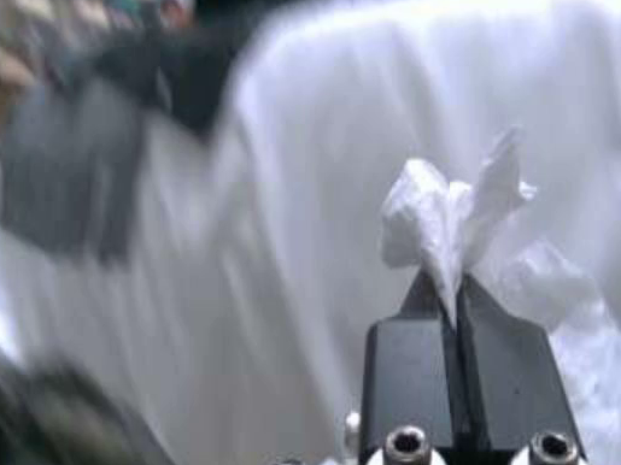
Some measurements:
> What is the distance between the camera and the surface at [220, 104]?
453 millimeters
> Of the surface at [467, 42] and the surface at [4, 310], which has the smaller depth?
the surface at [467, 42]
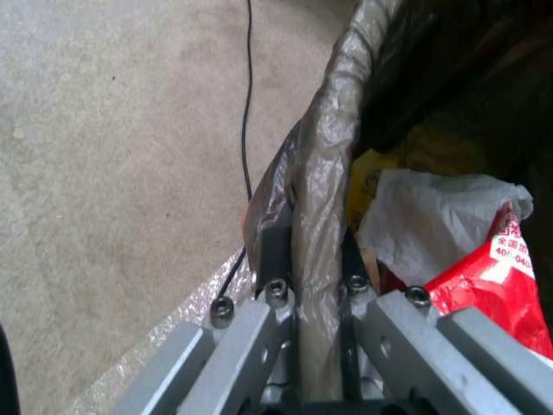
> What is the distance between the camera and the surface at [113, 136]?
465 millimeters
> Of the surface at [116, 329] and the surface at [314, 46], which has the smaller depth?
the surface at [116, 329]
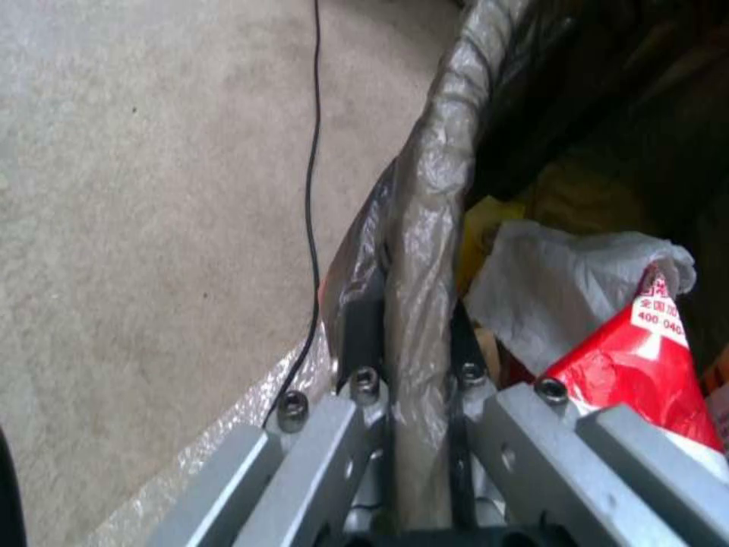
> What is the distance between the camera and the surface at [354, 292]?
134 millimeters
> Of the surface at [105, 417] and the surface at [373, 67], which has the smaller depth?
the surface at [105, 417]
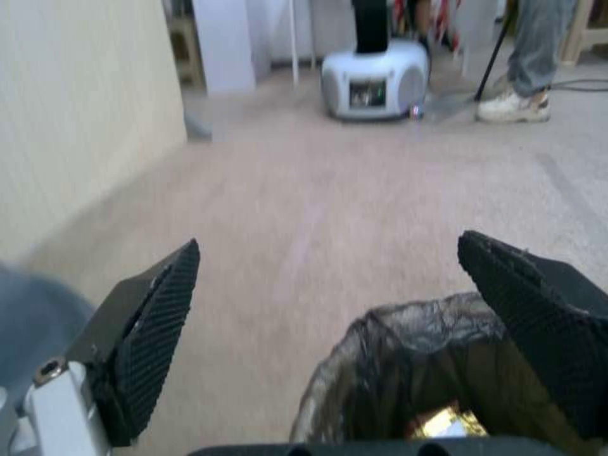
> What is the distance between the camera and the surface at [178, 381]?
515 millimeters
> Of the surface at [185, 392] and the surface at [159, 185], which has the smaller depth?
the surface at [185, 392]
